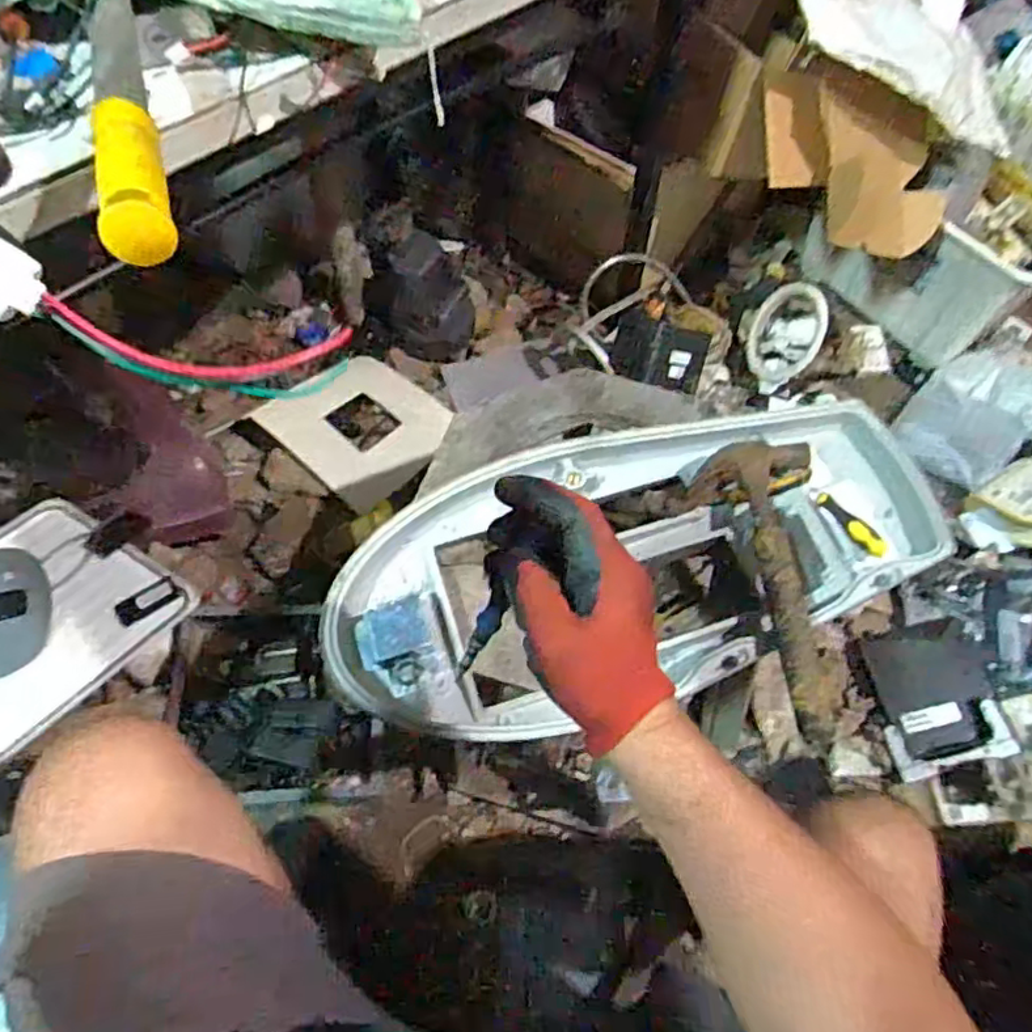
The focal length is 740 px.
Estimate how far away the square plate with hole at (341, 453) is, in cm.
122.3
